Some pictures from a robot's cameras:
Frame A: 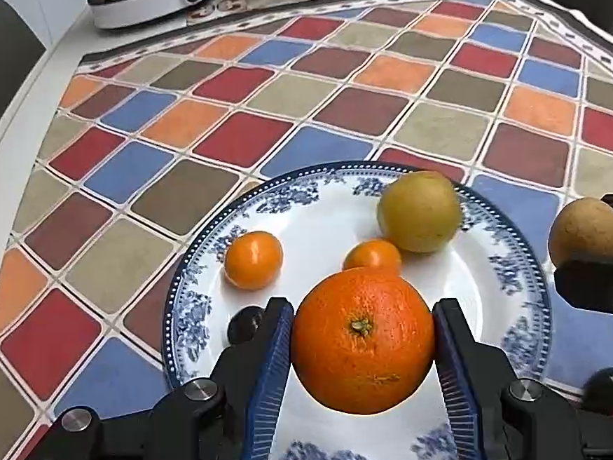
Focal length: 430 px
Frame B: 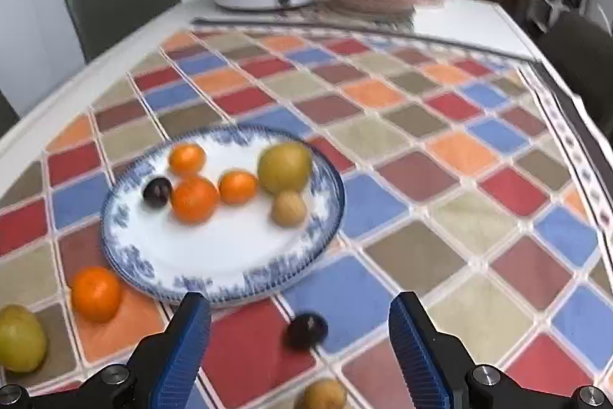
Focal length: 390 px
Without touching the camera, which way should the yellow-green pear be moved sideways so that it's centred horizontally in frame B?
right

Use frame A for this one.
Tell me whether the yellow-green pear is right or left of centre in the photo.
right

